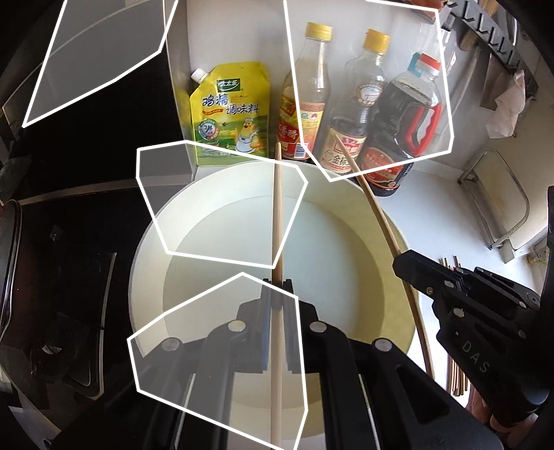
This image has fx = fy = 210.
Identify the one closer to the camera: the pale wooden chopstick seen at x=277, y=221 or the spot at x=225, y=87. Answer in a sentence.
Between the pale wooden chopstick seen at x=277, y=221 and the spot at x=225, y=87, the one more in the foreground is the pale wooden chopstick seen at x=277, y=221.

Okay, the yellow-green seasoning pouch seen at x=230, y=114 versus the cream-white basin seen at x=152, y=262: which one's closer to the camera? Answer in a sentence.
Between the yellow-green seasoning pouch seen at x=230, y=114 and the cream-white basin seen at x=152, y=262, the one more in the foreground is the cream-white basin.

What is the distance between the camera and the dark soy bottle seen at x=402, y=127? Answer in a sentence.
The dark soy bottle seen at x=402, y=127 lies at roughly 243 mm from the camera.

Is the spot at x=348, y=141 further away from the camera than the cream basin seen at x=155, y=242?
Yes.

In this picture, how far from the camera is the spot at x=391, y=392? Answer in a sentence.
The distance from the camera to the spot at x=391, y=392 is 44 mm.

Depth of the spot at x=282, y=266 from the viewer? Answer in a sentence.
The distance from the camera to the spot at x=282, y=266 is 131 mm.

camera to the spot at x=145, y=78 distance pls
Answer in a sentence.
The distance from the camera to the spot at x=145, y=78 is 169 mm.

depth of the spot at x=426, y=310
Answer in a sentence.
The spot at x=426, y=310 lies at roughly 245 mm from the camera.

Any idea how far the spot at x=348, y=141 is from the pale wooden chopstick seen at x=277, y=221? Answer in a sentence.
distance from the spot at x=348, y=141 to the pale wooden chopstick seen at x=277, y=221 is roughly 209 mm

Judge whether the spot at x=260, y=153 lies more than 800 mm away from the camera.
No.

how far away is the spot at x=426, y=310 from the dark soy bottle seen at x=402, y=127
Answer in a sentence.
The distance of the dark soy bottle seen at x=402, y=127 from the spot at x=426, y=310 is about 274 mm.

